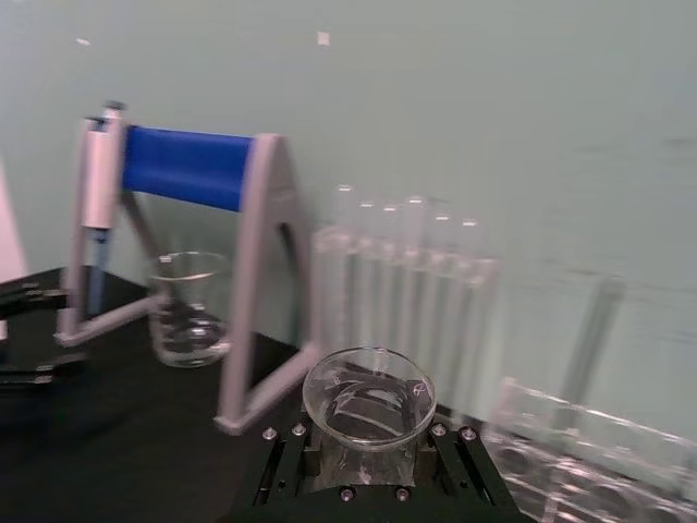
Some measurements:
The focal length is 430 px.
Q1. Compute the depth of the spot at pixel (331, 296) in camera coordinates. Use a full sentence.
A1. The image puts the spot at pixel (331, 296) at a depth of 42.3 centimeters.

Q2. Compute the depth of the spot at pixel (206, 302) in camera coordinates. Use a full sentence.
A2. The image puts the spot at pixel (206, 302) at a depth of 48.7 centimeters.

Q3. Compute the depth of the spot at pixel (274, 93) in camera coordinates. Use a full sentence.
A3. The image puts the spot at pixel (274, 93) at a depth of 45.6 centimeters.

